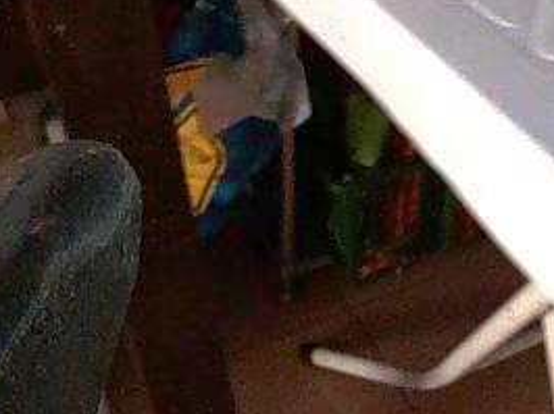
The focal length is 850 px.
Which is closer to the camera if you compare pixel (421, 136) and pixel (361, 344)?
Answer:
pixel (421, 136)
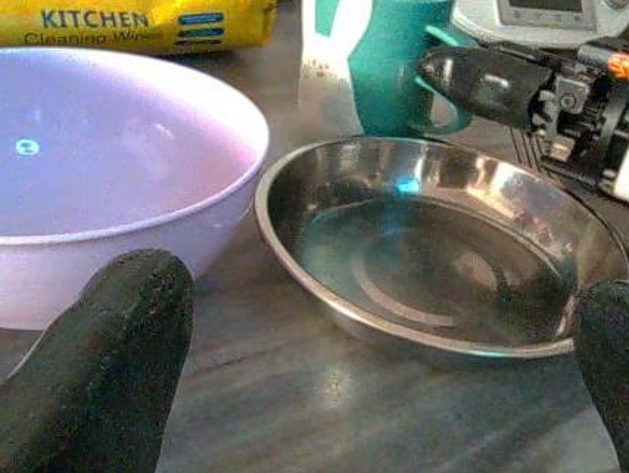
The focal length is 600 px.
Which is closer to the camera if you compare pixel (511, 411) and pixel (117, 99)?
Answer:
pixel (511, 411)
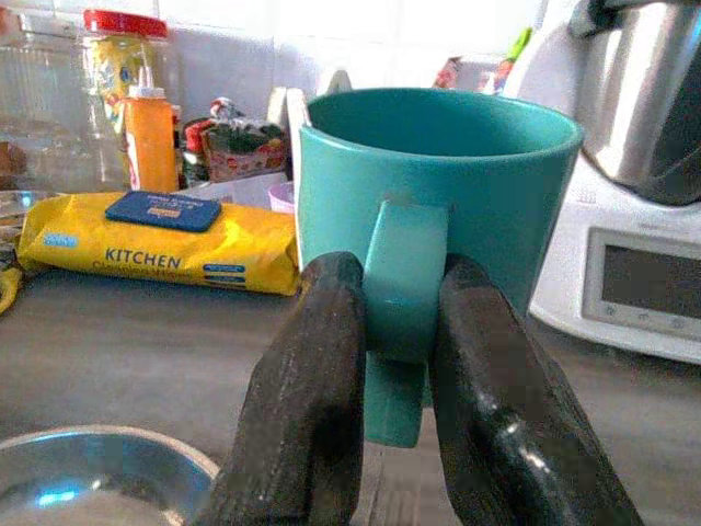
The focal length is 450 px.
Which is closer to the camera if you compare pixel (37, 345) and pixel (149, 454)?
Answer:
pixel (149, 454)
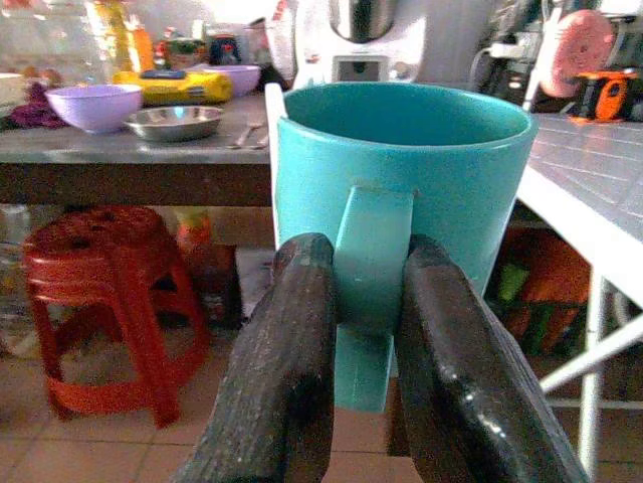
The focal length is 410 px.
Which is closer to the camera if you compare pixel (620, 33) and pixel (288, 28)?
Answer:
pixel (620, 33)
